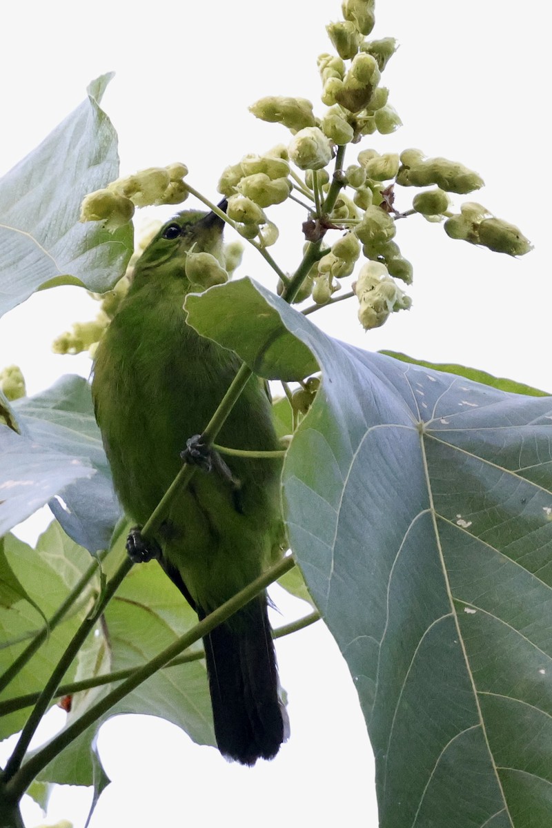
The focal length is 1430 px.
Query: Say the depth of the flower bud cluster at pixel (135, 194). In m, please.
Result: 0.424
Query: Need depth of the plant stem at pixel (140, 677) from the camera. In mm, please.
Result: 437
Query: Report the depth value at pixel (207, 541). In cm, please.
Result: 62.6
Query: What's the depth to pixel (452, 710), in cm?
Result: 37.7
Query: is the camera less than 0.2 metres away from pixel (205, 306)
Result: No.
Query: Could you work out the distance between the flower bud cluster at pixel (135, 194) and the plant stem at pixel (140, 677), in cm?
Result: 14.5
